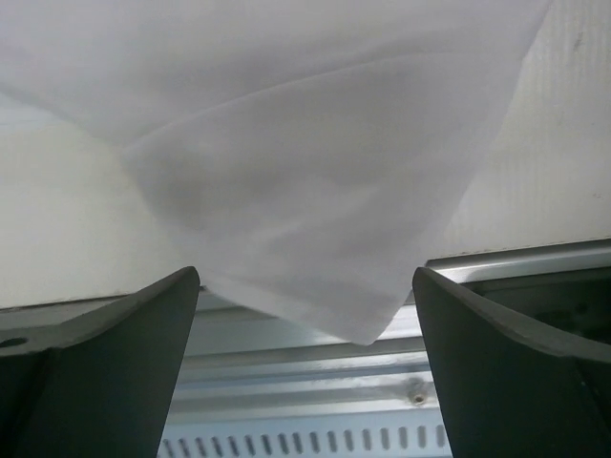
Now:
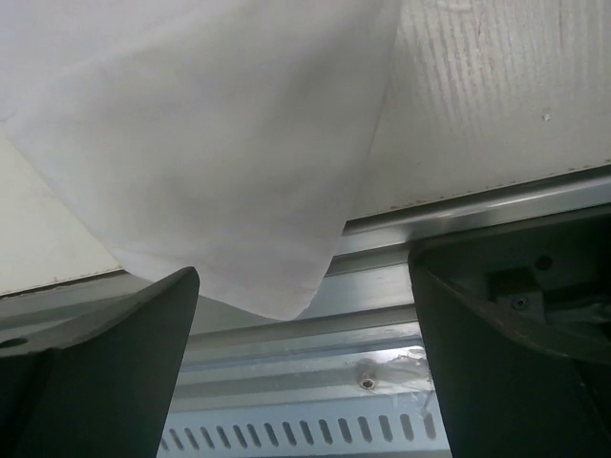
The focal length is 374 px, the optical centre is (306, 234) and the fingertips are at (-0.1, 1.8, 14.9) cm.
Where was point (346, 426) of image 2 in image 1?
[388, 435]
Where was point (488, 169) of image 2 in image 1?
[545, 229]
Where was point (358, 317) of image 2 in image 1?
[411, 341]
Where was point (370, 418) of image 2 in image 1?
[411, 428]
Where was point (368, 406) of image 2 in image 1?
[413, 418]
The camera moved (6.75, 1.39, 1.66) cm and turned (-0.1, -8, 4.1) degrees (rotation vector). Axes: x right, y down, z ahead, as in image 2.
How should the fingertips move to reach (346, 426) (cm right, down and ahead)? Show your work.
In image 1: (388, 435)
Lens distortion: small
Corrected for the turn = (388, 435) rotated by (0.1, 8, -4.1) degrees = (460, 435)
Parallax in x = 460 - 346 = 114 px
Pixels from centre = 460 - 306 = 154 px
Depth = (focal length × move right - pixels from centre × move ahead) / parallax = (374 × 6.75 - 154 × 1.66) / 114 = (2524.5 - 255.64) / 114 = 2268.86 / 114 = 19.9 cm
Right of the camera = (x - centre x) × depth / focal length = (346 - 306) × 19.9 / 374 = 2.1 cm
Down from the camera = (y - centre y) × depth / focal length = (426 - 234) × 19.9 / 374 = 10.2 cm
Offset = (right, down, depth) - fingertips = (2.1, 10.2, 19.9) - (-0.1, 1.8, 14.9) = (2.2, 8.4, 5.0) cm
Between the fingers? no
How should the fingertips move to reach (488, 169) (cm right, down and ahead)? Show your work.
In image 1: (545, 229)
Lens distortion: small
Corrected for the turn = (545, 229) rotated by (0.1, 8, -4.1) degrees = (625, 207)
Parallax in x = 625 - 488 = 137 px
Pixels from centre = 625 - 306 = 319 px
Depth = (focal length × move right - pixels from centre × move ahead) / parallax = (374 × 6.75 - 319 × 1.66) / 137 = (2524.5 - 529.54) / 137 = 1994.96 / 137 = 14.6 cm
Right of the camera = (x - centre x) × depth / focal length = (488 - 306) × 14.6 / 374 = 7.1 cm
Down from the camera = (y - centre y) × depth / focal length = (169 - 234) × 14.6 / 374 = -2.5 cm
Offset = (right, down, depth) - fingertips = (7.1, -2.5, 14.6) - (-0.1, 1.8, 14.9) = (7.2, -4.3, -0.3) cm
Between the fingers? no
